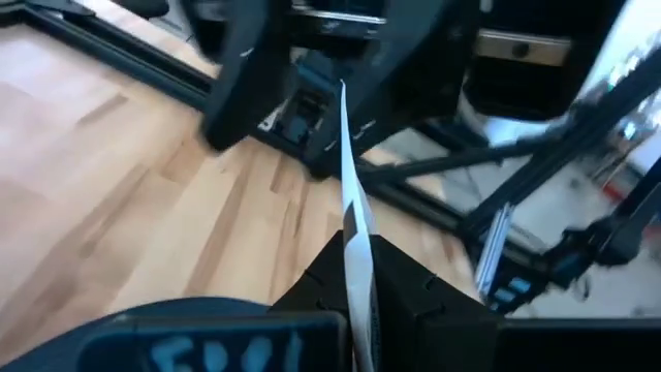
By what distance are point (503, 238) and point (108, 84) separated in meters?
0.613

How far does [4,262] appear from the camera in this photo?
0.775 feet

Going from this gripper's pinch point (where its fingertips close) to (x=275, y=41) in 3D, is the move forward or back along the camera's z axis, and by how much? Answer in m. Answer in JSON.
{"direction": "forward", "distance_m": 0.030}

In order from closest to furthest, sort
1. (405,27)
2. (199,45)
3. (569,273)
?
1. (405,27)
2. (199,45)
3. (569,273)

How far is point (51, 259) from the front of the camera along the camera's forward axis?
25.2 cm

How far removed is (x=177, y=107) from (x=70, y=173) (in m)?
0.178

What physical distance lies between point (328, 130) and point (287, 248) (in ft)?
0.979

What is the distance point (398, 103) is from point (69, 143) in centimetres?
35.1

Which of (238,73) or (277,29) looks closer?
(238,73)

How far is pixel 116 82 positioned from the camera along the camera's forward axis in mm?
427

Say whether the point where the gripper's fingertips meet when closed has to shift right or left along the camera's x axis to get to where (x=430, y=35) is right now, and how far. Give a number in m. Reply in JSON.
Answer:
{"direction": "right", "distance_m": 0.023}

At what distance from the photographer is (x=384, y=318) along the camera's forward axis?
0.079m

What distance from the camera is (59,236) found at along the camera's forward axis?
10.50 inches

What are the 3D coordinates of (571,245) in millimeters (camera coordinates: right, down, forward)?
(467, 110, 648)

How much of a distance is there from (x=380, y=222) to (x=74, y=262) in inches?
14.82

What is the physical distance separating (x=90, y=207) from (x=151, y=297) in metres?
0.103

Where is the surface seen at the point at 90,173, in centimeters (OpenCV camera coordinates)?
(-23.4, -1.6, 31.9)

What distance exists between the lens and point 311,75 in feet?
1.430

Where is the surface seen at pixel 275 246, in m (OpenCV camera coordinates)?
(-0.065, 0.064, 0.375)

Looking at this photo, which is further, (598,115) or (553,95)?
(598,115)

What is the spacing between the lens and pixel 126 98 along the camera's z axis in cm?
41.6

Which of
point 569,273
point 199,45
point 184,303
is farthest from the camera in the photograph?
point 569,273

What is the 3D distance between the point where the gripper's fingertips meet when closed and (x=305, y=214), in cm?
33.4

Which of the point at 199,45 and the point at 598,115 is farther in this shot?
the point at 598,115

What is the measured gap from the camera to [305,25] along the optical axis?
0.153 meters

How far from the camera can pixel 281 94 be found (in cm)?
15.3

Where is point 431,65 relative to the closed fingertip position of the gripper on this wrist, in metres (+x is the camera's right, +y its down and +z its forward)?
(0.028, -0.067, 0.020)
